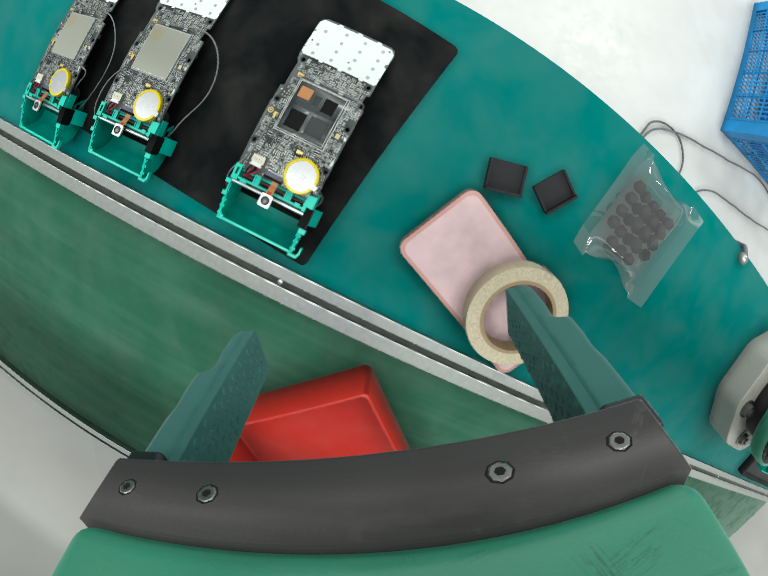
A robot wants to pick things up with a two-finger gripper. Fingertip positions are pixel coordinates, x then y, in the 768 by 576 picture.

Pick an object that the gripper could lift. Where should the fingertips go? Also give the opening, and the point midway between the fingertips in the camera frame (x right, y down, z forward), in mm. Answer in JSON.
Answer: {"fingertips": [[253, 112], [358, 156]], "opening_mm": 83, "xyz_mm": [-55, -108, 253]}

